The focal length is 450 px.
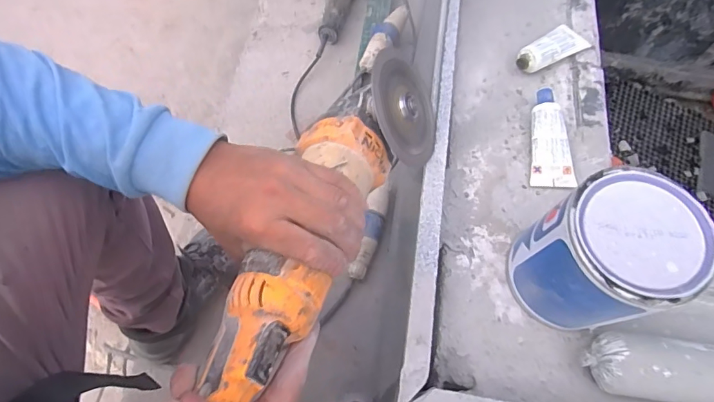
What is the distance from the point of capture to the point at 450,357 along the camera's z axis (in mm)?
393

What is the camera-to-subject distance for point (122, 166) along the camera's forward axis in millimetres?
308

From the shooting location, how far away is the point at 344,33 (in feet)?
3.533

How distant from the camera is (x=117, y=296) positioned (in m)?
0.575

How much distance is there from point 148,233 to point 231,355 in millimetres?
304

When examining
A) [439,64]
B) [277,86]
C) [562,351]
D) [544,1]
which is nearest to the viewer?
[562,351]

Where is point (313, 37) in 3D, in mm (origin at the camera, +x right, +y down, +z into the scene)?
(-109, -408, 1113)

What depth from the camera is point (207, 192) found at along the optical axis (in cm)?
31.2

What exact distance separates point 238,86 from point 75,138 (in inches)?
29.70

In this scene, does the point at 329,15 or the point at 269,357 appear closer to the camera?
the point at 269,357

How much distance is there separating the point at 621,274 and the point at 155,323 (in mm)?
572

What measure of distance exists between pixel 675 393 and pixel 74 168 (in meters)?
0.486

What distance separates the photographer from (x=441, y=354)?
0.394 m

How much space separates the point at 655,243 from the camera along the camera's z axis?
303 millimetres

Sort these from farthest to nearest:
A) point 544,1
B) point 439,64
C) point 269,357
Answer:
point 544,1 > point 439,64 > point 269,357

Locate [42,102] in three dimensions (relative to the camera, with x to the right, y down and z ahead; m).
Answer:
(-0.213, -0.067, 0.302)

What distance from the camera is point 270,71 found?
3.392 feet

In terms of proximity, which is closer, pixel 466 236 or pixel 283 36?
pixel 466 236

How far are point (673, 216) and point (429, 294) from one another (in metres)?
0.184

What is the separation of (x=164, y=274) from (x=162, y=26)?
1610 mm

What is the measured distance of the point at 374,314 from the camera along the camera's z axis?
80.7 cm

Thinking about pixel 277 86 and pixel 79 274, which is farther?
pixel 277 86

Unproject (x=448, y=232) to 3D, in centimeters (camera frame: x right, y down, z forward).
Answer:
(9.0, 3.1, 43.8)
